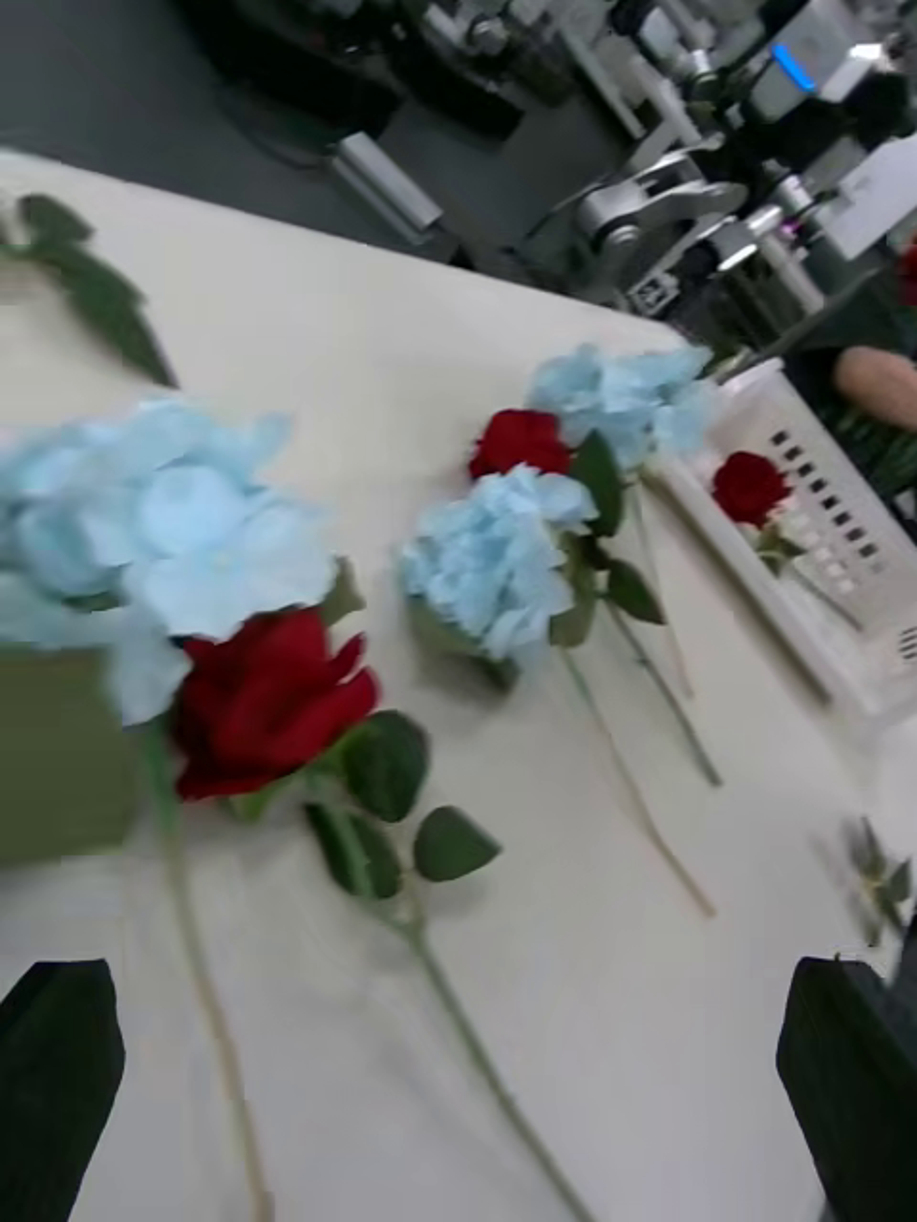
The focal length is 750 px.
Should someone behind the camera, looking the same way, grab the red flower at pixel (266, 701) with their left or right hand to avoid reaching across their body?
left

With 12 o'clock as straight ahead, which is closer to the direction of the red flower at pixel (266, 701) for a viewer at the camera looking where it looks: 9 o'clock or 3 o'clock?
9 o'clock

